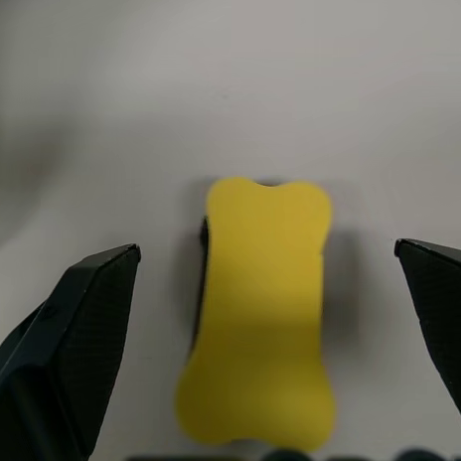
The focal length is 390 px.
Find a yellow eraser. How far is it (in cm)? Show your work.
Location: (254, 381)
Edges: (253, 438), (269, 187)
Span in pixels = √((269 − 253)² + (438 − 187)²) = 252 px
Physical span ≈ 6.3 cm
Depth = focal length × physical span / span in pixels = 390 × 6.3 / 252 = 9.8 cm
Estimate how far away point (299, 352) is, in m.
0.096
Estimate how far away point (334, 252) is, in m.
0.117
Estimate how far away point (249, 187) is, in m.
0.109
